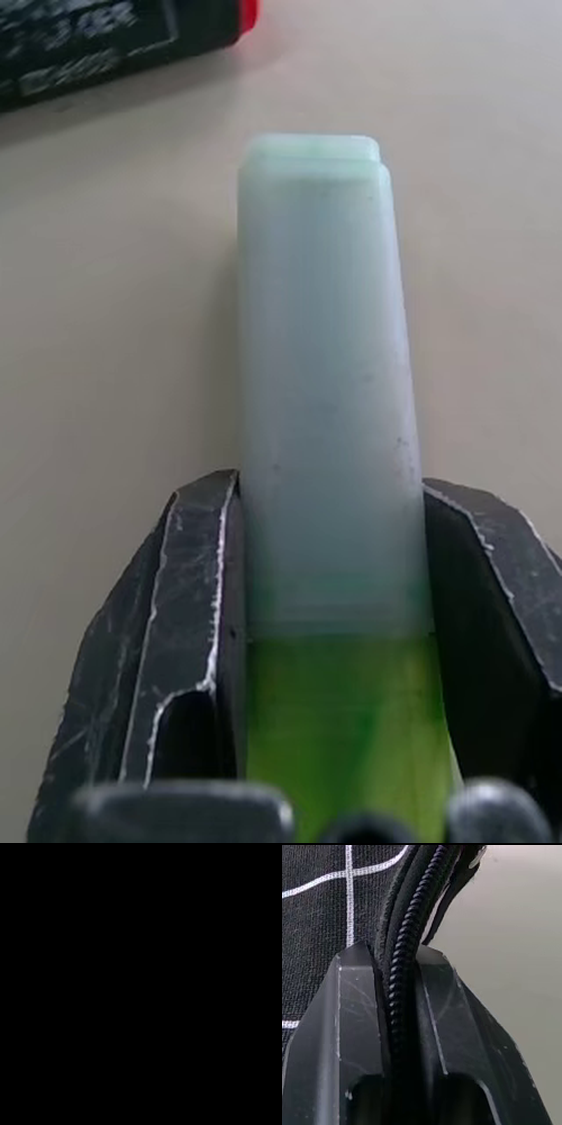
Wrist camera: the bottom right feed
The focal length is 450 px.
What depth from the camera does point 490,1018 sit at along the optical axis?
71mm

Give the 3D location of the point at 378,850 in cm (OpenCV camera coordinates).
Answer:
(-1.1, -3.5, 11.3)

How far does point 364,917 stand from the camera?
0.10 m

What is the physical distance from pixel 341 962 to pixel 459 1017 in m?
0.02

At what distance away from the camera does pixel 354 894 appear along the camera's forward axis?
11.1 centimetres

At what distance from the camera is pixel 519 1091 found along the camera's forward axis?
0.213ft

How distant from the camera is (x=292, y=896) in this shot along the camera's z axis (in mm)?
124

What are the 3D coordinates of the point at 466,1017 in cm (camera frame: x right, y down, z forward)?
(0.7, 0.5, 7.0)

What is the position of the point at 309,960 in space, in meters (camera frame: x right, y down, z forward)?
(-0.028, -0.006, 0.110)

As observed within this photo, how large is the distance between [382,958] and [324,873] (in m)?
0.05

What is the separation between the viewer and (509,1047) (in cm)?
6.9

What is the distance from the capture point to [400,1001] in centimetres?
7.5

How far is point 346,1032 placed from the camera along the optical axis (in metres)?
0.07

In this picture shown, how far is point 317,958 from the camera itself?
10.9 centimetres

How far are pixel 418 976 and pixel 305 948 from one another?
4.7 cm

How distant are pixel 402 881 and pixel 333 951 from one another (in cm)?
2.5

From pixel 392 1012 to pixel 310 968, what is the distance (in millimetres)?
43
